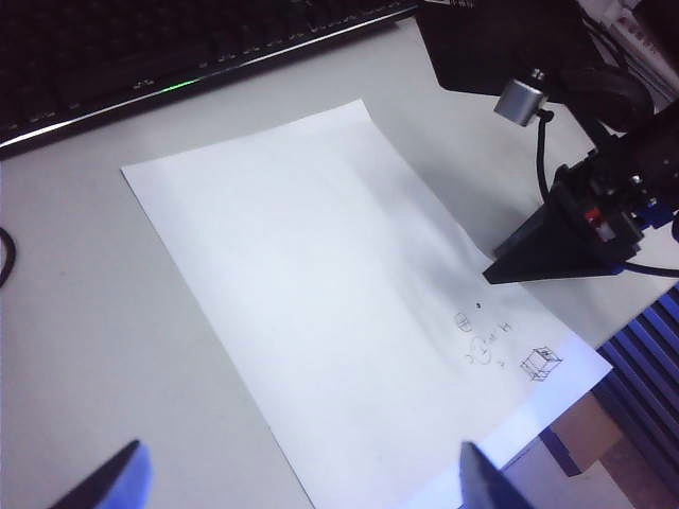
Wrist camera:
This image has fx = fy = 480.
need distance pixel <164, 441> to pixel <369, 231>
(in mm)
Around 195 mm
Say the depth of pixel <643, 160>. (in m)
Around 0.279 m
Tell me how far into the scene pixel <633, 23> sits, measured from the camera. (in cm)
Around 59.5 cm
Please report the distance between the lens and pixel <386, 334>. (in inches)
Around 12.6 in
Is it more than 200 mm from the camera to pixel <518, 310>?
Yes
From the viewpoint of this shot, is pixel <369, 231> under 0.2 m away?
No
